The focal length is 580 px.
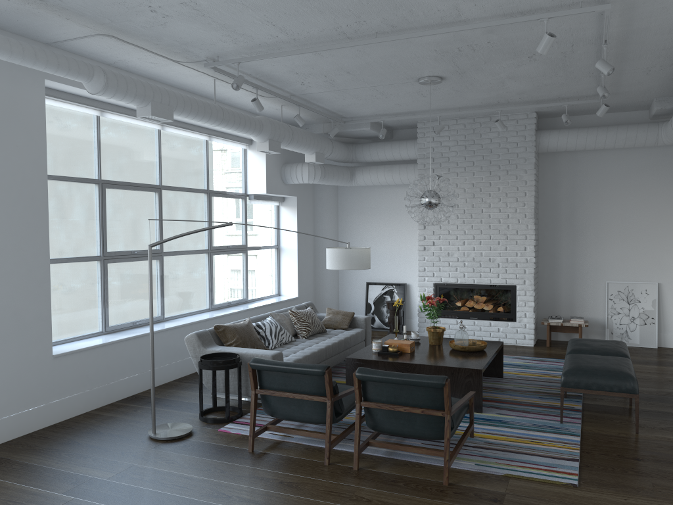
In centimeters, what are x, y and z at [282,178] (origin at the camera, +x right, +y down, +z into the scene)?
(-80, -110, 864)

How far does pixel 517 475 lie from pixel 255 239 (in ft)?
127

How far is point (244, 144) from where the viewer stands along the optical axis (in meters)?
8.26

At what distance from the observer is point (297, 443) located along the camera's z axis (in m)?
4.50

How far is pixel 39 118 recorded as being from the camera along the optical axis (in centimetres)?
485

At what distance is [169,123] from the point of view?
668cm

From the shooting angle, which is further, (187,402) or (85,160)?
(85,160)

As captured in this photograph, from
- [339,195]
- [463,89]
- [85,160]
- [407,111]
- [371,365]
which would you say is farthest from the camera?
[85,160]

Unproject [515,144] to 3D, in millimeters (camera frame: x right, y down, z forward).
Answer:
(2472, -1492, 8045)

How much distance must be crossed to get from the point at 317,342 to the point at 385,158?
3658mm

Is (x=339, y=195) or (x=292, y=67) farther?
(x=339, y=195)

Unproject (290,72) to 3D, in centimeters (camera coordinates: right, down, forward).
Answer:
(-47, -181, 586)

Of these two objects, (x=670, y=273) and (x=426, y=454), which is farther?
(x=670, y=273)

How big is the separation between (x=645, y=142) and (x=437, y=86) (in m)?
3.10

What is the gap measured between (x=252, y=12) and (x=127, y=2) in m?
0.86

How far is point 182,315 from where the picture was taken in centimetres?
709

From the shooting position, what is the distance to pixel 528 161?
7.99 metres

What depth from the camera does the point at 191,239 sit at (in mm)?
25452

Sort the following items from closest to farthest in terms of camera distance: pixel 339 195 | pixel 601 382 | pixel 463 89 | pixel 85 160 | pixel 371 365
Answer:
pixel 601 382, pixel 371 365, pixel 463 89, pixel 339 195, pixel 85 160

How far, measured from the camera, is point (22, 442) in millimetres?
4576

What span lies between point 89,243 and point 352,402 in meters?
17.9

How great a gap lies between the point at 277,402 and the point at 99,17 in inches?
124

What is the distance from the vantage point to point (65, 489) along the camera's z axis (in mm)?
3729
